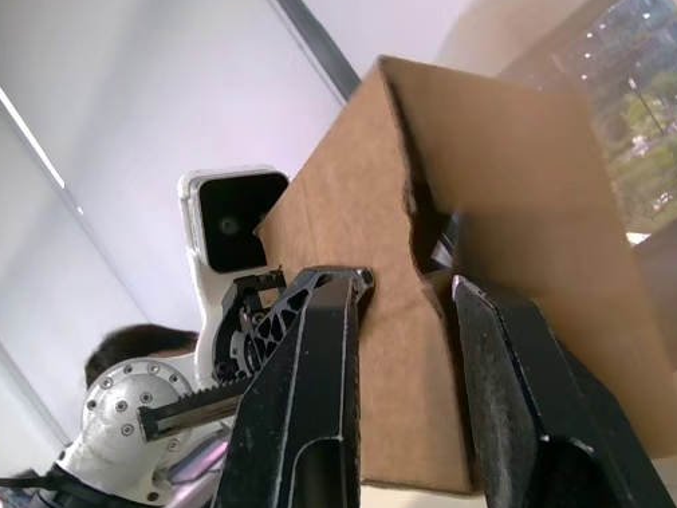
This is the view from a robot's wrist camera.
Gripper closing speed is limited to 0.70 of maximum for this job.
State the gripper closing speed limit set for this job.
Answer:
0.70 of maximum
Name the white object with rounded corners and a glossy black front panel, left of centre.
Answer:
Part of another robot arm
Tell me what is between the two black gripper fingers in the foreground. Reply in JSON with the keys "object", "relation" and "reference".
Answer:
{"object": "cardboard box wall", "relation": "between", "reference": "black gripper fingers"}
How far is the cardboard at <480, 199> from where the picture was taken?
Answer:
Approximately 4.3 inches.
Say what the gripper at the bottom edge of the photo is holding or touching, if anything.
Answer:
The gripper is holding the edge of a brown cardboard box.
